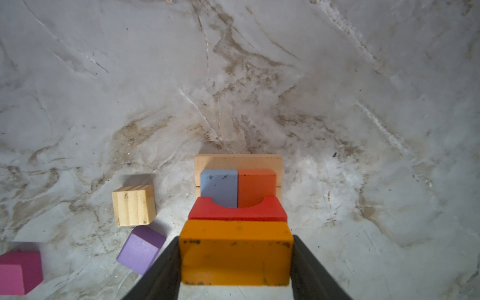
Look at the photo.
In the camera image, the light blue block located at x=219, y=181 is absent from which side of the purple cube located at x=144, y=243: left or right?
A. left
B. right
Answer: A
Tallying items from right to left across the image, does the red arch block located at x=269, y=210 get tallied before the purple cube located at x=144, y=243?
A. yes
B. no
Answer: A
